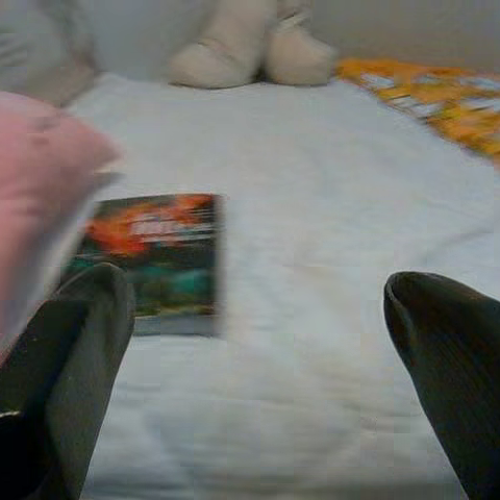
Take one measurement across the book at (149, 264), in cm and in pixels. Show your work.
Actual size ≈ 13.6 cm
Opposite edges: (70, 264), (218, 264)
Size in pixels = 218 - 70 = 148 px
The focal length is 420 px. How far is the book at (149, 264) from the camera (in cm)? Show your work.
Distance = focal length · actual size / size in pixels = 420 · 13.6 / 148 = 38.6 cm
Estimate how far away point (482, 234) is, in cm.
46.7
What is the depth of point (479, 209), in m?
0.520
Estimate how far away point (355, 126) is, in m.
0.848
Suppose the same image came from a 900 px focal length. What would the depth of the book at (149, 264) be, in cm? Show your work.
Distance = focal length · actual size / size in pixels = 900 · 13.6 / 148 = 82.7 cm
